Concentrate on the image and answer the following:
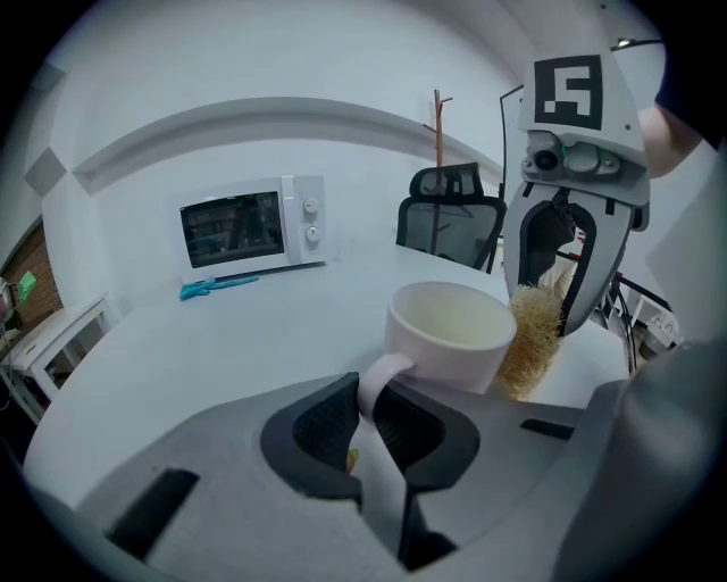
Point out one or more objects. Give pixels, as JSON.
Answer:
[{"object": "scrubber", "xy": [529, 338]}]

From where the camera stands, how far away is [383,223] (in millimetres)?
1008

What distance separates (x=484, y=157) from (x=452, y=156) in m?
0.302

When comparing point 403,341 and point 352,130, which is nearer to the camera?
point 403,341

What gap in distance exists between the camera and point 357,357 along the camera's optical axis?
187 mm

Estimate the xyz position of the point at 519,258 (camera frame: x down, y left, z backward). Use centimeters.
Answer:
(-2.6, -13.2, -11.4)

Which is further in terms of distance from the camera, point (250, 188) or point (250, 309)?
point (250, 188)

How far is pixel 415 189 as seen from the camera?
0.719m

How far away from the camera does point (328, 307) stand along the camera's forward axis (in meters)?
0.290

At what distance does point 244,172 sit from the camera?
0.636 m

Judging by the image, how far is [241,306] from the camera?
28.8cm

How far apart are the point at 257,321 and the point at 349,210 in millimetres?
822

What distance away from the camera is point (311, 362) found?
18.0cm

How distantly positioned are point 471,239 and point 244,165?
1.061m

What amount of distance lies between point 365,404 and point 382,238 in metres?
1.033

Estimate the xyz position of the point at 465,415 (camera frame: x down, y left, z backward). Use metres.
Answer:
(0.051, -0.041, -0.053)

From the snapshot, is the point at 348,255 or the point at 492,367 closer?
the point at 492,367

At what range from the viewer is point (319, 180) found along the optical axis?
0.401 meters
